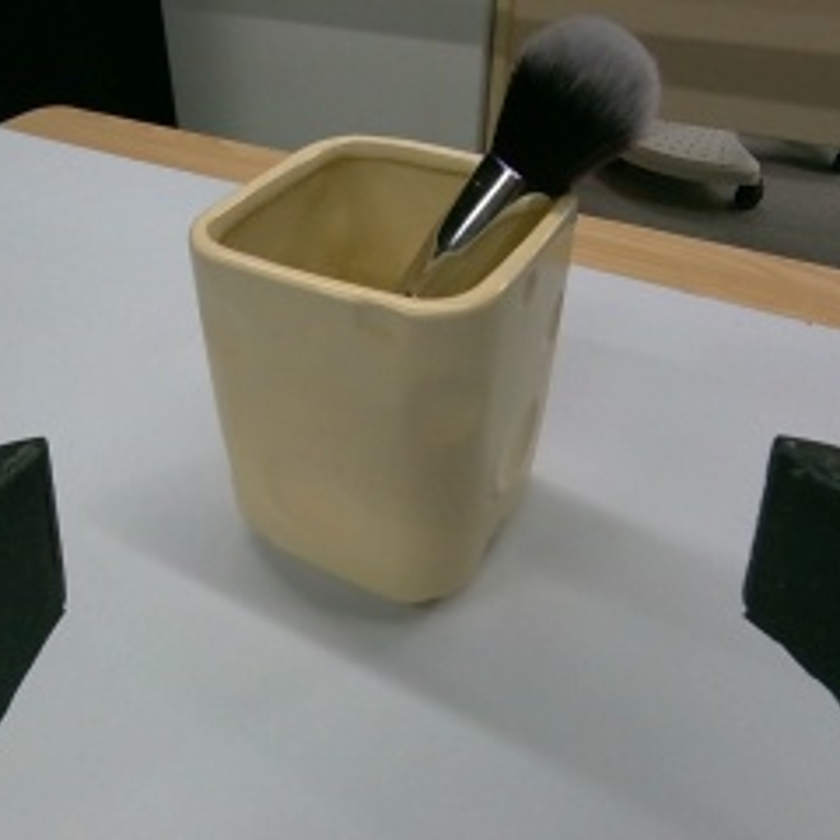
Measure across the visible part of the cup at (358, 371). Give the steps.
Actual size ≈ 12.7 cm
Opposite edges: (326, 567), (397, 143)
Apparent size = √((397 − 326)² + (567 − 143)²) = 430 px
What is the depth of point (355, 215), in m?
0.239
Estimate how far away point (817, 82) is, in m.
1.119
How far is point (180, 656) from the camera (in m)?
0.222
